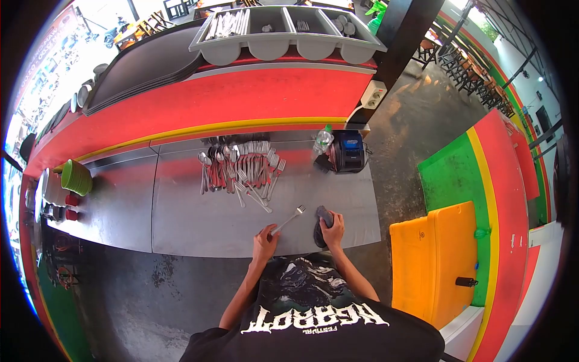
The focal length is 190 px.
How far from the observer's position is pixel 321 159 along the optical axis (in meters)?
0.75

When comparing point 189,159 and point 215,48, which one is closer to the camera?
point 215,48

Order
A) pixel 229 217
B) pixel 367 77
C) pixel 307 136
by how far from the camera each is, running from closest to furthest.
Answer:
pixel 367 77, pixel 229 217, pixel 307 136

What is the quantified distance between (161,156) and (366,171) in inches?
38.32

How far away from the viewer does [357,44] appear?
34.7cm

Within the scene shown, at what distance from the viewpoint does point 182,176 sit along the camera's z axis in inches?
28.17

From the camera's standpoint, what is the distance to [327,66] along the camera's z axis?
45.1 centimetres

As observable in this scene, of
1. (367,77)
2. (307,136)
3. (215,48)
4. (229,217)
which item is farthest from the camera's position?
(307,136)

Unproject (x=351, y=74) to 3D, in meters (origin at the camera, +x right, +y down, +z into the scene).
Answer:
(0.200, -0.337, 0.488)

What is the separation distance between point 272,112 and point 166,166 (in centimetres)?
54.8

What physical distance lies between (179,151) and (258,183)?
16.30 inches

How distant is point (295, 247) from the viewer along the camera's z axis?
64.6 centimetres

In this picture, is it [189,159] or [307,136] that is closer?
[189,159]

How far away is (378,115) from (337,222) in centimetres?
175.3

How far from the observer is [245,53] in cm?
37.2

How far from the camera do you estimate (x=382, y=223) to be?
1.54 meters

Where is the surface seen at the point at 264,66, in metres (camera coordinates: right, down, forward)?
(-0.065, -0.318, 0.436)

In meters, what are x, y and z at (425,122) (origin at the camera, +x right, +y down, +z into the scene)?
(1.884, -0.805, 1.904)

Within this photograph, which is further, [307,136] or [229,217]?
[307,136]

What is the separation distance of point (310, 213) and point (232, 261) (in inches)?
35.06

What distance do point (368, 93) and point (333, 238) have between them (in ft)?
1.68

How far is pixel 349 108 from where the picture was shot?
0.66 meters

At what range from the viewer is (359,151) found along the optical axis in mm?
719
